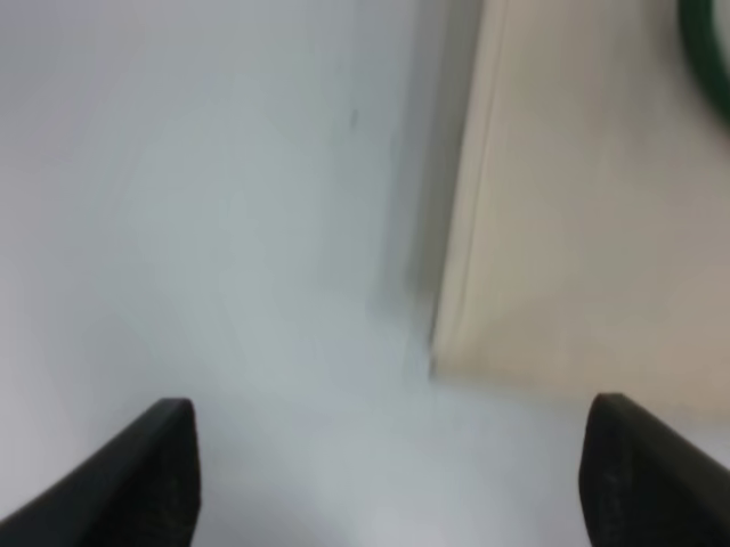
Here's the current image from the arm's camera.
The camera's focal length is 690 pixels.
What distance is the bag @ column 582, row 228 from the robot's fingertips? Tell me briefly.
=> Looks like 22.6 cm.
